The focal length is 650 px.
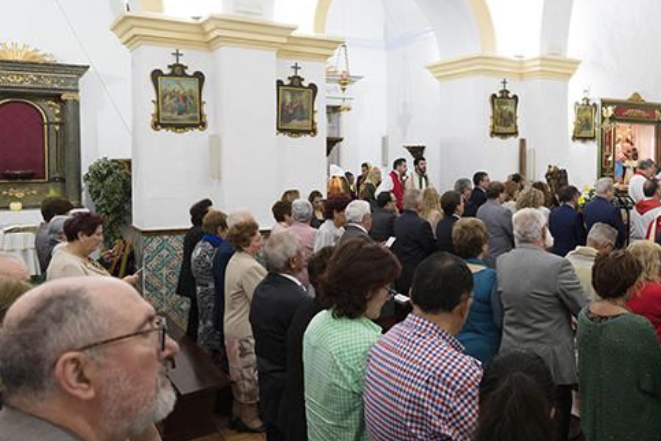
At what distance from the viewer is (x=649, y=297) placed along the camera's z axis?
3.25 metres

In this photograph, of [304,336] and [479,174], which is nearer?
[304,336]

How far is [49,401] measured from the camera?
1327 mm

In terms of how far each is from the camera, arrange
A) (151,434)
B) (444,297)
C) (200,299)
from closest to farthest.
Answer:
(444,297), (151,434), (200,299)

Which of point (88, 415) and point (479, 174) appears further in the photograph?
point (479, 174)

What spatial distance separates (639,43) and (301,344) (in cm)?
1288

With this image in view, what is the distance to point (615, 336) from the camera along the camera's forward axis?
279 centimetres

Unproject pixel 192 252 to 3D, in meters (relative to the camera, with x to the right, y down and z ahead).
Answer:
(-1.15, 0.26, 5.97)

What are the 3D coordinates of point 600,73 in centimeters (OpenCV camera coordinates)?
(562, -307, 1264)

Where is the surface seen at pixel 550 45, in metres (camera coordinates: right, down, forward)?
(3.81, -3.02, 10.59)

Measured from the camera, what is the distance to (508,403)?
155 centimetres

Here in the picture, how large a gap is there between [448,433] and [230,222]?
10.3 feet

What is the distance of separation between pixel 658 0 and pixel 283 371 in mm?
13133

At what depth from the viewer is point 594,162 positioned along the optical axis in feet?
41.6

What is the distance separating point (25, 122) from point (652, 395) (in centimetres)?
1361

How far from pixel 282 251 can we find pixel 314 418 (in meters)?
1.04

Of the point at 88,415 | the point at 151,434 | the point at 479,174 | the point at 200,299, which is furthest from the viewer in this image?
the point at 479,174

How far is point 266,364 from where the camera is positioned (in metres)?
3.53

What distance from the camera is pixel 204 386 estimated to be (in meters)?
5.01

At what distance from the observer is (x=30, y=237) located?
39.2ft

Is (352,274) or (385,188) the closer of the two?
(352,274)

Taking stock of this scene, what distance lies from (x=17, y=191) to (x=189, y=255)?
8979 millimetres

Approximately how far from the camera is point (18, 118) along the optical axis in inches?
547
